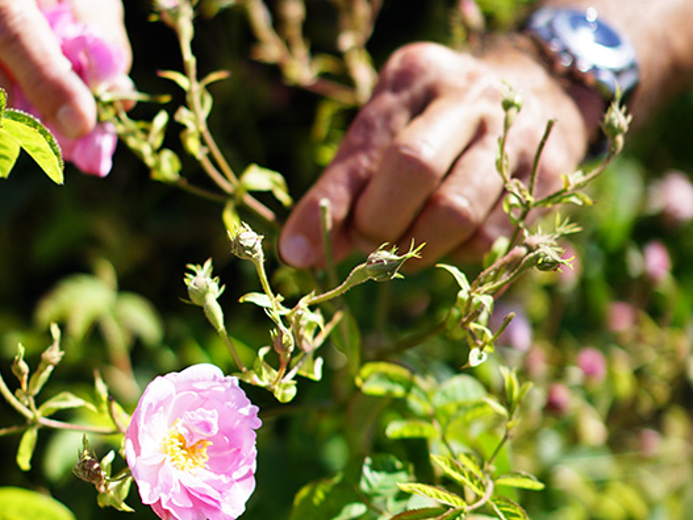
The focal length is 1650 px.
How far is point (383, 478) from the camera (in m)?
0.45
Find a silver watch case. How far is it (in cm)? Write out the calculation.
Pixel: (587, 50)
Endpoints: (533, 11), (635, 87)
Apparent span = √((635 - 533)² + (87 - 11)²) = 127 px
True span ≈ 4.2 cm
Depth = focal length × true span / apparent span = 1650 × 4.2 / 127 = 54.6 cm
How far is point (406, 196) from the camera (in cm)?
46.9
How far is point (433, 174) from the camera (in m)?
0.47
